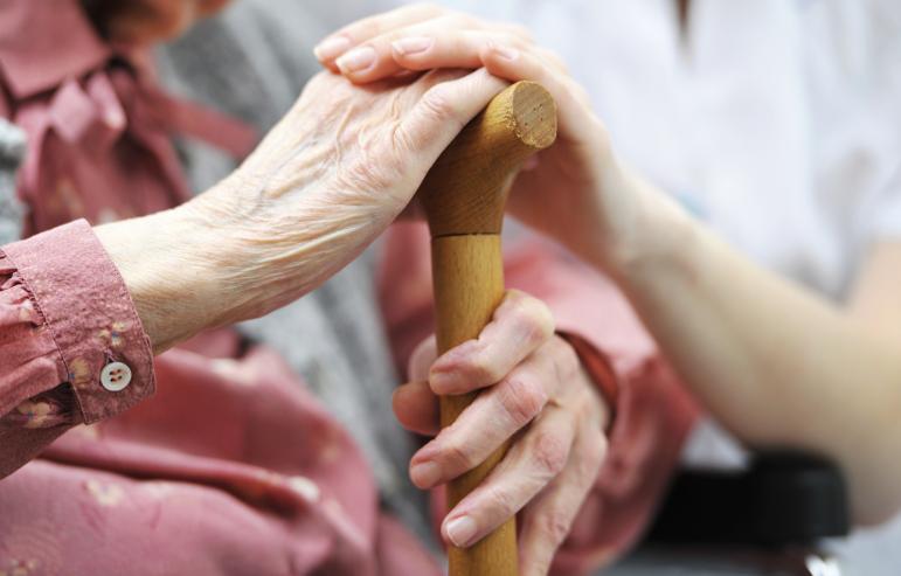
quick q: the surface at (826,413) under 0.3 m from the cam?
No.
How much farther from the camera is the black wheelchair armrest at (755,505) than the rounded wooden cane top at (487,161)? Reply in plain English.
Something like 0.173 m.
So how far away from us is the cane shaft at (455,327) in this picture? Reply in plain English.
About 0.462 m from the camera.
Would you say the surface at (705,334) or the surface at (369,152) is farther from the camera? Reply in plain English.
I think the surface at (705,334).
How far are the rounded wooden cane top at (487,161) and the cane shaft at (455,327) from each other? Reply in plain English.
I'd say 0.057 m.
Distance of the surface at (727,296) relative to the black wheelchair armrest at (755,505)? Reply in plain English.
The distance is about 0.097 m.
